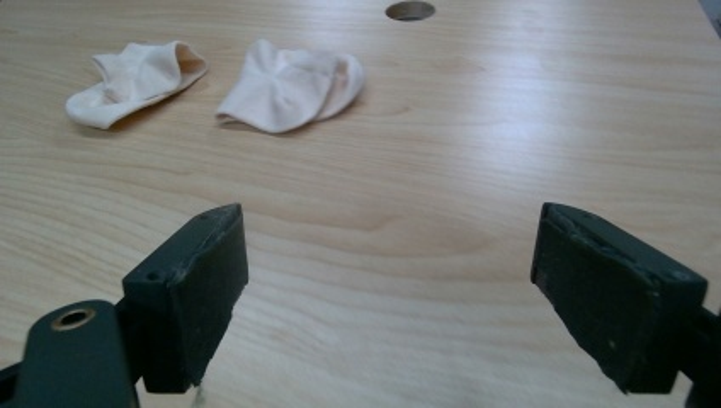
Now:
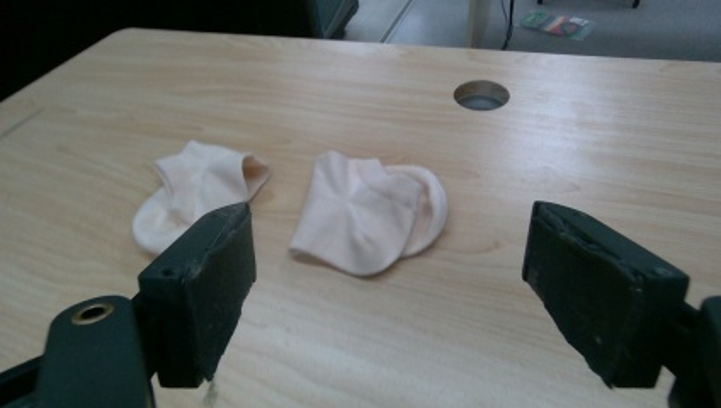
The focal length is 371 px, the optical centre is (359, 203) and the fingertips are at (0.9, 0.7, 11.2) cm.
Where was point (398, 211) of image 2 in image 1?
[316, 79]
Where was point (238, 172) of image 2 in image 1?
[172, 58]
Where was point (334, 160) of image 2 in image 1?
[263, 47]
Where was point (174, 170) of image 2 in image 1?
[111, 63]
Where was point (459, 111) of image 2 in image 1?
[389, 22]
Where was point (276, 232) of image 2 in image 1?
[207, 109]
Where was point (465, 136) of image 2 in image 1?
[391, 39]
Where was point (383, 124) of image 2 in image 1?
[316, 29]
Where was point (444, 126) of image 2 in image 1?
[373, 33]
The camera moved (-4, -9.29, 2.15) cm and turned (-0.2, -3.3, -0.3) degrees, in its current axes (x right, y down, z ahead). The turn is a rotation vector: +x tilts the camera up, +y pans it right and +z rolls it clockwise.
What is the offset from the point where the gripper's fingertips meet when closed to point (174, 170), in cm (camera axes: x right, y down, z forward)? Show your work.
Match in image 1: (111, 63)
Lens distortion: small
With the camera's turn undone = (111, 63) rotated by (0.2, 3.3, 0.3) degrees = (141, 65)
Parallax in y = 65 − 170 = -105 px
Pixels from centre = 65 − 203 = -138 px
Depth = (focal length × move down − pixels from centre × move ahead) / parallax = (371 × (-9.29) − (-138) × 2.15) / (-105) = (-3446.59 − (-296.7)) / (-105) = -3149.89 / (-105) = 30.0 cm
Right of the camera = (x − centre x) × depth / focal length = (174 − 359) × 30.0 / 371 = -15.0 cm
Down from the camera = (y − centre y) × depth / focal length = (170 − 203) × 30.0 / 371 = -2.7 cm
Offset = (right, down, depth) − fingertips = (-15.0, -2.7, 30.0) − (0.9, 0.7, 11.2) = (-15.9, -3.4, 18.8) cm
If I closed now, would that point be between the fingertips? no
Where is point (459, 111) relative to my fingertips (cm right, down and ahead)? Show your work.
Match in image 1: (389, 22)
Lens distortion: small
With the camera's turn undone = (389, 22) rotated by (0.2, 3.3, 0.3) degrees = (412, 19)
Parallax in y = 19 − 111 = -92 px
Pixels from centre = 19 − 203 = -184 px
Depth = (focal length × move down − pixels from centre × move ahead) / parallax = (371 × (-9.29) − (-184) × 2.15) / (-92) = (-3446.59 − (-395.6)) / (-92) = -3050.99 / (-92) = 33.2 cm
Right of the camera = (x − centre x) × depth / focal length = (459 − 359) × 33.2 / 371 = 8.9 cm
Down from the camera = (y − centre y) × depth / focal length = (111 − 203) × 33.2 / 371 = -8.2 cm
Offset = (right, down, depth) − fingertips = (8.9, -8.2, 33.2) − (0.9, 0.7, 11.2) = (8.0, -8.9, 22.0) cm
If I closed now, would that point be between the fingertips? no
